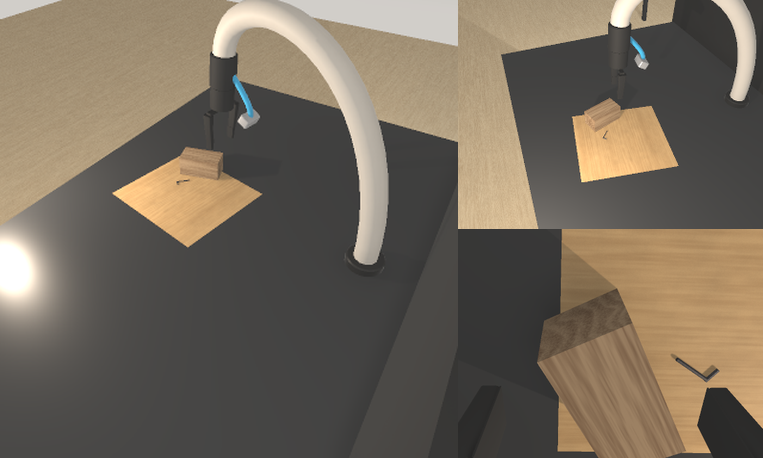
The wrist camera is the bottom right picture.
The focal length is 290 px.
| the hex key horizontal side vs hand | Right |
| distance, fingertips to the block | 65 mm |
| depth at the hex key | 238 mm |
